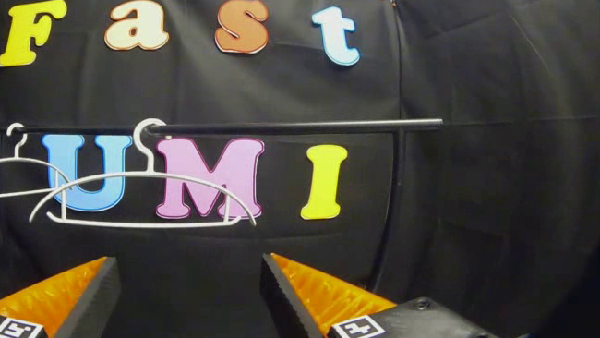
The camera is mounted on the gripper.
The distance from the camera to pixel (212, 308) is 96.6 cm.
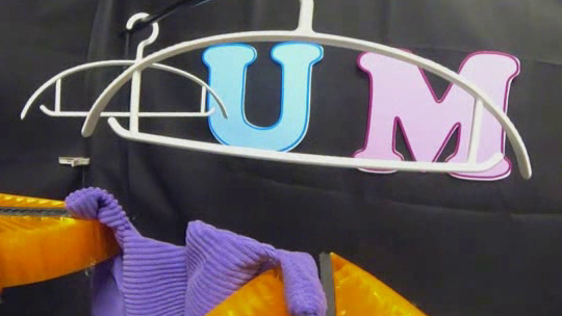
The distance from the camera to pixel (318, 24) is 70.7 cm.
